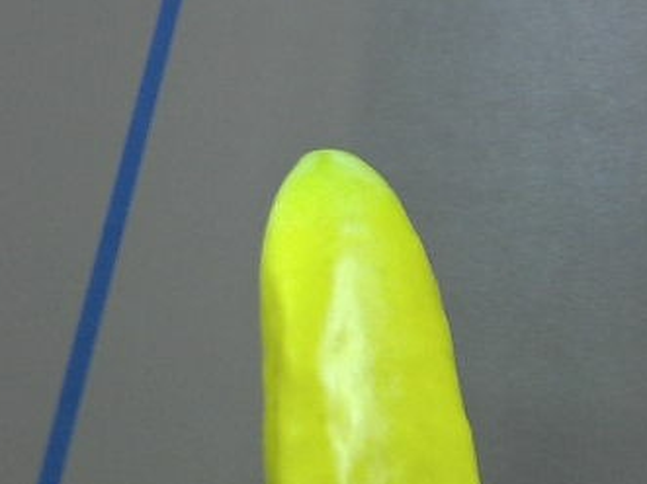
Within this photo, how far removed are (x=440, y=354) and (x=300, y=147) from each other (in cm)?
25.1

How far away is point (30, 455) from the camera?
1.233 feet

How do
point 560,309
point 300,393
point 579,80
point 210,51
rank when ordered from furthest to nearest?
1. point 210,51
2. point 579,80
3. point 560,309
4. point 300,393

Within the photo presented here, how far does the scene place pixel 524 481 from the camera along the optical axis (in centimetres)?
34.3

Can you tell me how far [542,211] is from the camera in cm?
37.4

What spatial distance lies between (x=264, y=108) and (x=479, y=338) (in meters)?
0.14

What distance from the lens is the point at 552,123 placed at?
385 mm

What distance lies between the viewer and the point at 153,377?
0.38 m

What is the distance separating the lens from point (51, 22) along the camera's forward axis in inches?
17.35

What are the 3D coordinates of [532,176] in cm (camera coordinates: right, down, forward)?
(8.8, -2.7, 37.9)

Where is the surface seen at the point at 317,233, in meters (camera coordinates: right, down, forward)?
(-0.001, -0.002, 0.164)

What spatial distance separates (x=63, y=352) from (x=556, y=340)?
20.6 centimetres

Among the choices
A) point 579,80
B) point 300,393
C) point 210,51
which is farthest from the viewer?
point 210,51

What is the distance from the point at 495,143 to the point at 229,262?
4.91 inches

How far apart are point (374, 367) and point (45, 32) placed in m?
0.35

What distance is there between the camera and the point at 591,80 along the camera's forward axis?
1.272 feet

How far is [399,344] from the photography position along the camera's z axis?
15.3 cm

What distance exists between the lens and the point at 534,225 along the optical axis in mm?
372

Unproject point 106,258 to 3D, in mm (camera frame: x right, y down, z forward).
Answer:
(-96, 7, 398)

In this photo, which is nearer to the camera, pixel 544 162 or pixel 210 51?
pixel 544 162

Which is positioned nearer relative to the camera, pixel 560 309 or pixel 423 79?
pixel 560 309

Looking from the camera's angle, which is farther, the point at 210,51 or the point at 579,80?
the point at 210,51

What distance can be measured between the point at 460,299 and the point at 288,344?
22.0cm
